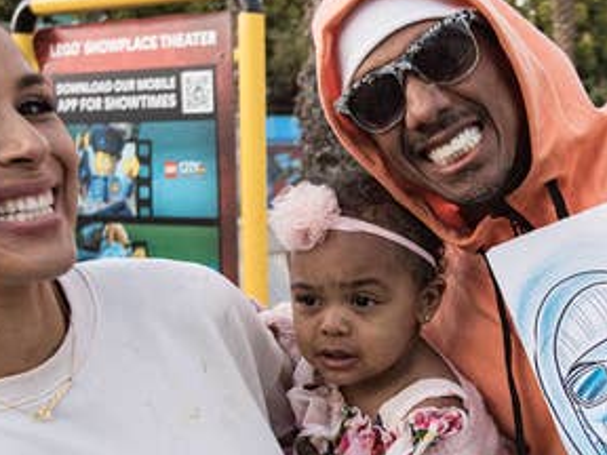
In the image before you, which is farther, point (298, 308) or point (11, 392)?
point (298, 308)

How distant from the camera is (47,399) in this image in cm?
150

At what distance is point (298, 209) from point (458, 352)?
39cm

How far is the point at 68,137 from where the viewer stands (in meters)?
1.62

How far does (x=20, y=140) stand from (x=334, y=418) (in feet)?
2.39

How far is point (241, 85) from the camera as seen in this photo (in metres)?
3.80

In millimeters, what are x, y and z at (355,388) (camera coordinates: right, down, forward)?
(93, 292, 1909)

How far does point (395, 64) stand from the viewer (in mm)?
1732

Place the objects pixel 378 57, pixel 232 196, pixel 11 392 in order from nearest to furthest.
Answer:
1. pixel 11 392
2. pixel 378 57
3. pixel 232 196

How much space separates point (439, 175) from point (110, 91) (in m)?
2.83

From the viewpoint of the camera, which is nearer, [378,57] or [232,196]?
[378,57]

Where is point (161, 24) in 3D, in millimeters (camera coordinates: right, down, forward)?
(-520, -759, 4179)

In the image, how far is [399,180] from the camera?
190 cm

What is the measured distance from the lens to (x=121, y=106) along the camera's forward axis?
14.2 ft

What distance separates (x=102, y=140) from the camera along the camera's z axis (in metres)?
4.47

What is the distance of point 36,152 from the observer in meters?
1.49

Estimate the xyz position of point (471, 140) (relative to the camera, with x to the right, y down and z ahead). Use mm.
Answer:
(274, -144, 1728)

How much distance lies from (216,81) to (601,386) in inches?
103

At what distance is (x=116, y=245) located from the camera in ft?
14.6

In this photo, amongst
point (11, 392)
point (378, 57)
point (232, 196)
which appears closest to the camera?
point (11, 392)

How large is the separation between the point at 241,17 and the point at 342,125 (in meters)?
1.93

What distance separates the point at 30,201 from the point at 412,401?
0.68m
